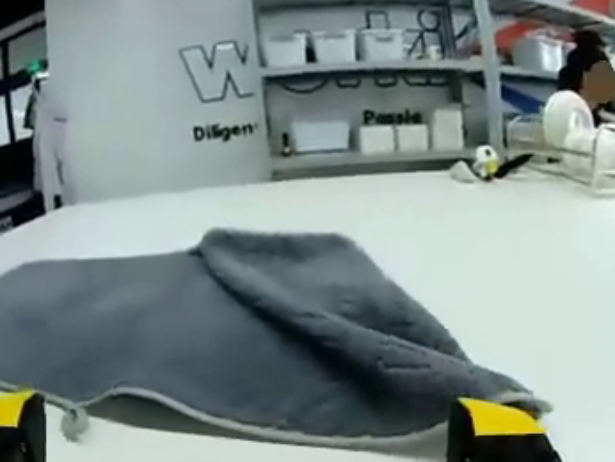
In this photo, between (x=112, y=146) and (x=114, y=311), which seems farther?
(x=112, y=146)

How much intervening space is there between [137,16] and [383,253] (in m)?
2.805

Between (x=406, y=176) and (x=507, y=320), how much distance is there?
837mm

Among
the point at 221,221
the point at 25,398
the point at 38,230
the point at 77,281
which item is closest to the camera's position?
the point at 25,398

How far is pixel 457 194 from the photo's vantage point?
83.2cm

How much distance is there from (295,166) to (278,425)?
221.8 cm

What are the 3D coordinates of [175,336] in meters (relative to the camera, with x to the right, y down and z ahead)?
(-0.120, 0.099, 0.322)

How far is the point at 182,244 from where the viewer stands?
0.615 meters

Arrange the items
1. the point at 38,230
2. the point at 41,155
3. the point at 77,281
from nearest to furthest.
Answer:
1. the point at 77,281
2. the point at 38,230
3. the point at 41,155

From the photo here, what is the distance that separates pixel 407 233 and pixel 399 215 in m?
0.109

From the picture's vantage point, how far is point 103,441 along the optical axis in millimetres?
195

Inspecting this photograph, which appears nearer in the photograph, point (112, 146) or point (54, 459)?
point (54, 459)

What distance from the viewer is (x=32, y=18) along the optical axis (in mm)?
2553

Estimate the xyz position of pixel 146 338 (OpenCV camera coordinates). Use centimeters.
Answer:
(-14.6, 10.1, 31.6)

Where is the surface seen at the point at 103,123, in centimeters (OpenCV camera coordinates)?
(-151.3, -83.3, 246.5)

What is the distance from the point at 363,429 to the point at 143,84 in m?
2.894

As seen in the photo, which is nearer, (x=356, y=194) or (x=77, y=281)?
(x=77, y=281)

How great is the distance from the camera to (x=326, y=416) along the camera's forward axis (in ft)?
0.726

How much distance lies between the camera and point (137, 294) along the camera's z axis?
0.412 meters

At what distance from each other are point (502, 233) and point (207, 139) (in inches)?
99.28

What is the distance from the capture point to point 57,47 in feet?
7.248

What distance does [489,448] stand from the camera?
0.250ft

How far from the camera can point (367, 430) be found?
0.205 metres
